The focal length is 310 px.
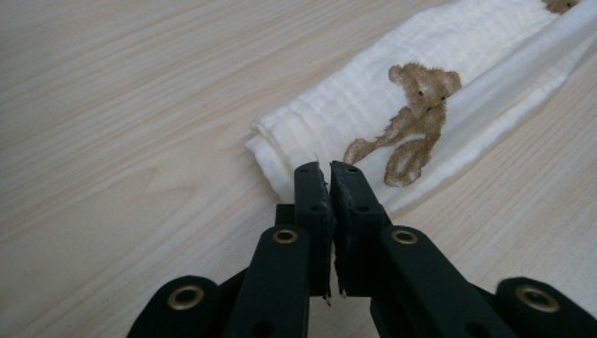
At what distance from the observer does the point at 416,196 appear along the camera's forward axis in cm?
12.8

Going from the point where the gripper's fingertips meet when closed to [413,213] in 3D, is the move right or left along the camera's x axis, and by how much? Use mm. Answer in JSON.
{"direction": "right", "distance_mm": 37}

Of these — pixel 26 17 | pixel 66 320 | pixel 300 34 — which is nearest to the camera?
pixel 66 320

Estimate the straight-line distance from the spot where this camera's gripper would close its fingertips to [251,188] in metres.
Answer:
0.037

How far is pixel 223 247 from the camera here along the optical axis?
0.399ft

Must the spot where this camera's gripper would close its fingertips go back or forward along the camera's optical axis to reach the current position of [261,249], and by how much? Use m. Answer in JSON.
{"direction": "back", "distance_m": 0.047}

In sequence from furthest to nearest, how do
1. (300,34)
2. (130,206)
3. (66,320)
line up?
(300,34)
(130,206)
(66,320)

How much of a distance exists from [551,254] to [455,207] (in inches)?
1.41

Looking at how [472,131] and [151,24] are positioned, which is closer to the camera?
[472,131]

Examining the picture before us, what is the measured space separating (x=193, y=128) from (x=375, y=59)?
0.322ft

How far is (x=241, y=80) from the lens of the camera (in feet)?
0.564

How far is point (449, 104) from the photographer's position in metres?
0.137

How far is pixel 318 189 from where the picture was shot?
0.086m

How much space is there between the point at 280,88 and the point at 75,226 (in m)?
0.116

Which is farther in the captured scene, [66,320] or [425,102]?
[425,102]

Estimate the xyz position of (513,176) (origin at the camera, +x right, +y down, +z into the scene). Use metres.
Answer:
(0.093, 0.003, 0.131)

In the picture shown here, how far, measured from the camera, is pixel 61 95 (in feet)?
0.571

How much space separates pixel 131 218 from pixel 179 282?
0.277 feet

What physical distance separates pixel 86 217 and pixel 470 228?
0.527 feet

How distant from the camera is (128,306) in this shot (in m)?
0.112

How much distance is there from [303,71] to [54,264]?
14.7 cm

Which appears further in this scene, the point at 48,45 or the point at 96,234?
the point at 48,45

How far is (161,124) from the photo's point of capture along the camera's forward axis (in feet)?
0.517

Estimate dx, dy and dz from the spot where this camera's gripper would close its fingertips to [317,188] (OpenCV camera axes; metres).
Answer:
(-0.004, -0.002, -0.027)

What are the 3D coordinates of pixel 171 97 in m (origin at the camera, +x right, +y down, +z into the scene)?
(-0.070, -0.039, 0.168)

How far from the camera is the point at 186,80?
175 millimetres

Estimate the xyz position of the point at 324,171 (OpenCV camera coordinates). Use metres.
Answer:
(0.010, 0.001, 0.116)
